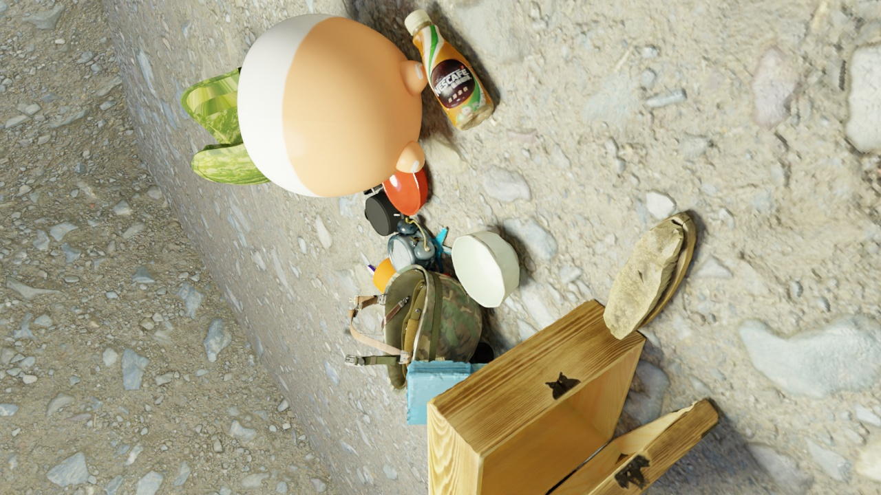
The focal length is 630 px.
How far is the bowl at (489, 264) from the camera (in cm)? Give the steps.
Edge pixels: (486, 231), (486, 307)
True size across the line of sight ≈ 11.4 cm
Size in pixels = 307 - 231 = 76 px
Depth = focal length * true size / size in pixels = 630 * 11.4 / 76 = 94.5 cm
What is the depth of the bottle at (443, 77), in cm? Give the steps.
Edge pixels: (410, 13), (480, 123)
True size across the line of sight ≈ 17.2 cm
Size in pixels = sqrt((480 - 410)^2 + (123 - 13)^2) = 130 px
Depth = focal length * true size / size in pixels = 630 * 17.2 / 130 = 83.4 cm
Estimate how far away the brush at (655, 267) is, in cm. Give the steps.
Edge pixels: (688, 214), (614, 337)
True size across the line of sight ≈ 16.0 cm
Size in pixels = sqrt((688 - 614)^2 + (337 - 214)^2) = 144 px
Depth = focal length * true size / size in pixels = 630 * 16.0 / 144 = 70.0 cm
